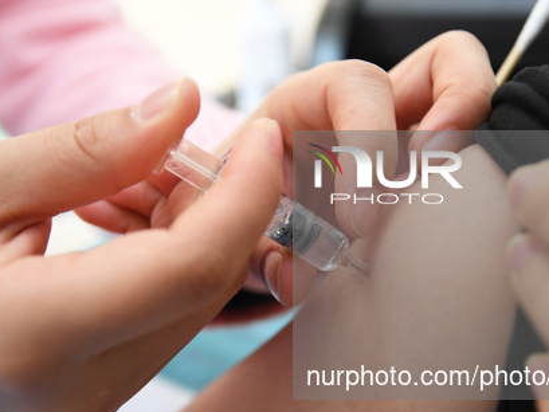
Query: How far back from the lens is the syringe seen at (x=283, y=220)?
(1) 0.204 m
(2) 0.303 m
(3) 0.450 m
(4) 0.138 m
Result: (4) 0.138 m
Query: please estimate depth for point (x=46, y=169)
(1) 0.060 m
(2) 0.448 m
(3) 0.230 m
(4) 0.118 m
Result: (4) 0.118 m
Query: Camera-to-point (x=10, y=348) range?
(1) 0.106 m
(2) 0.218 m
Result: (1) 0.106 m
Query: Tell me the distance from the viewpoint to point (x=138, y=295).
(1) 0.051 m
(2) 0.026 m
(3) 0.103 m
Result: (3) 0.103 m
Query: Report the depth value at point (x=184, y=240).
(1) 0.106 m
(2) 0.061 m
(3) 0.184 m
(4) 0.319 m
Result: (1) 0.106 m
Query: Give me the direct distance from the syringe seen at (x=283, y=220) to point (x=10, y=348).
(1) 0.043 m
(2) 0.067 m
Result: (2) 0.067 m
